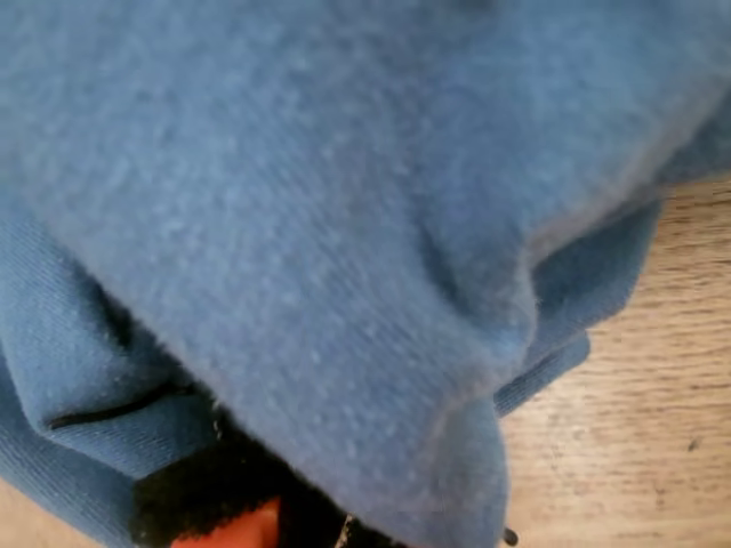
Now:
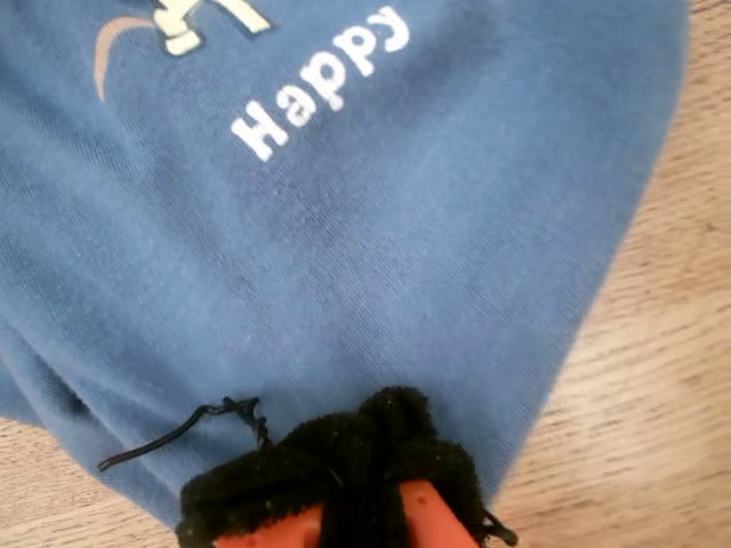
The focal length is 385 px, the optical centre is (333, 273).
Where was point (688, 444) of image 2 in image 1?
out of view
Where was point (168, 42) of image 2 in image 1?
out of view
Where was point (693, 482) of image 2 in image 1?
out of view
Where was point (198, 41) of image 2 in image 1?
out of view
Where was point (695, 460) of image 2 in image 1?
out of view
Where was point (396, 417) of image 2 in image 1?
on the gripper
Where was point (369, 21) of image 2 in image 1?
out of view
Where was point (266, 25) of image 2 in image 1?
out of view
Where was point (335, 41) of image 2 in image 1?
out of view
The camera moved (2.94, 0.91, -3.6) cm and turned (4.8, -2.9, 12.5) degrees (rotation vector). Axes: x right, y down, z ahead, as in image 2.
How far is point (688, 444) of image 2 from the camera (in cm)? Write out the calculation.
Match in image 1: out of view, so can't triangulate
Depth by eye ≈ 9.4 cm
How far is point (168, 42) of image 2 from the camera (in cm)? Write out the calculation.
Match in image 1: out of view, so can't triangulate
Depth by eye ≈ 11.2 cm
